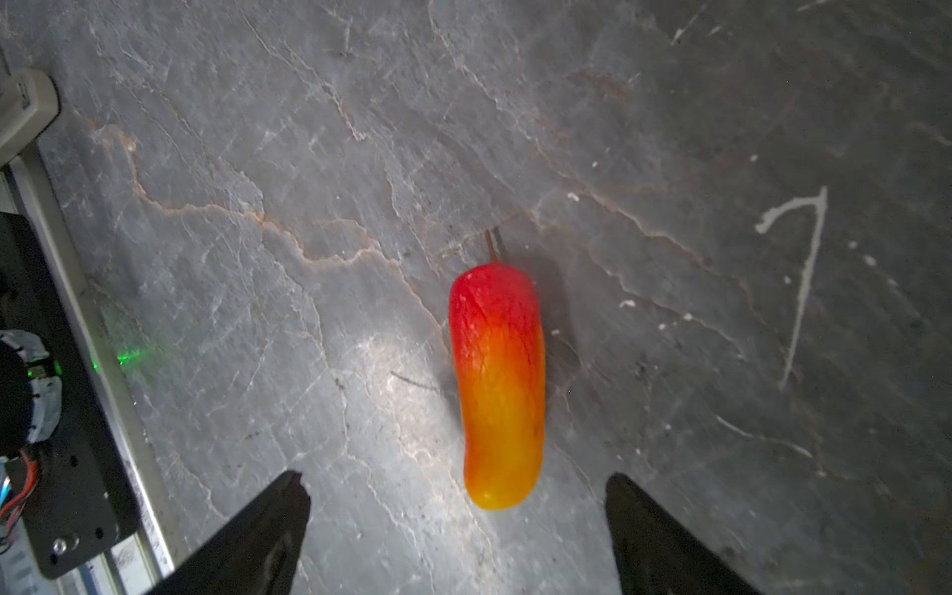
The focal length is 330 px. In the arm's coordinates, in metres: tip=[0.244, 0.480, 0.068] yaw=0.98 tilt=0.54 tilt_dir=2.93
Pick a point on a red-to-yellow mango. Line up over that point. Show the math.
Red-to-yellow mango: at (497, 381)
Going straight down, the gripper lands at: (474, 446)
Offset right in the image ≈ 0.009 m
Offset up in the image ≈ 0.023 m
Image right, in the arm's axes = (cos(yaw), sin(yaw)) = (cos(0.98), sin(0.98)) = (0.557, 0.830)
Image up, in the arm's axes = (-sin(yaw), cos(yaw)) = (-0.830, 0.557)
Move = offset right * image right + offset up * image up = 0.009 * (0.557, 0.830) + 0.023 * (-0.830, 0.557) = (-0.014, 0.020) m
New position = tip + move = (0.244, 0.480) + (-0.014, 0.020) = (0.230, 0.500) m
Length of the move = sqrt((-0.014)^2 + 0.020^2) = 0.024 m
Already lined up (within 0.02 m)? 0.024 >= 0.02, so no
